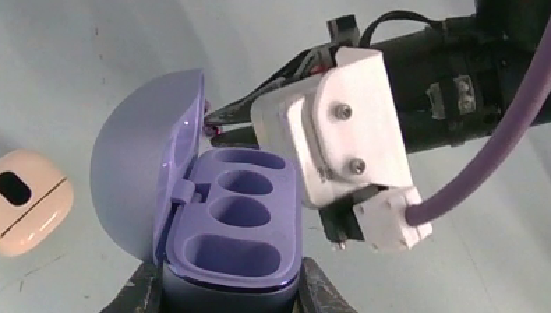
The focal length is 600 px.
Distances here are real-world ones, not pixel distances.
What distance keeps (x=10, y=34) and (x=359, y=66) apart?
22.1 cm

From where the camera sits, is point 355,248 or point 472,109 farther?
point 355,248

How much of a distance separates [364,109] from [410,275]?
0.880 ft

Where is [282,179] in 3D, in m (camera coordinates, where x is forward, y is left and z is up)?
(0.141, -0.001, -0.006)

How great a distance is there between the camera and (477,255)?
0.496 m

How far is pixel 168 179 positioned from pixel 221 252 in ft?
0.060

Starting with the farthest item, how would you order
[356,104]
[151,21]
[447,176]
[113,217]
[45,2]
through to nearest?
[447,176], [151,21], [45,2], [356,104], [113,217]

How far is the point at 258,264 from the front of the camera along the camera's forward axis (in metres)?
0.120

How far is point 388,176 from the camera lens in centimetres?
22.0

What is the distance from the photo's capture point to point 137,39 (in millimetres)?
379

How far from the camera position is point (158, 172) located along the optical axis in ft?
0.391

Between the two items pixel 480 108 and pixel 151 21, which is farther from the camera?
pixel 151 21

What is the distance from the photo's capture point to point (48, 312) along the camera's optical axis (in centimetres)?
30.8

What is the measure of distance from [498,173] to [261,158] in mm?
435

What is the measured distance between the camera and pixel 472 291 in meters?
0.482

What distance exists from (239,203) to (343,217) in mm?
94

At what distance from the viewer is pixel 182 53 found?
394 millimetres

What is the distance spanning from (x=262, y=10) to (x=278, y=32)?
19 millimetres

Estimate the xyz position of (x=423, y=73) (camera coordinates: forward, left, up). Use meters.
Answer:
(0.272, -0.065, 0.036)

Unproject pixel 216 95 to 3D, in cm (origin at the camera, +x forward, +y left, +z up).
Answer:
(40.0, 3.9, 4.0)

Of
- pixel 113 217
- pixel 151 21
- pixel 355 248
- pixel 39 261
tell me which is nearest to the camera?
pixel 113 217

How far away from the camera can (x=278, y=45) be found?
0.439 meters

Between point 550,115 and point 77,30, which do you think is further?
point 77,30
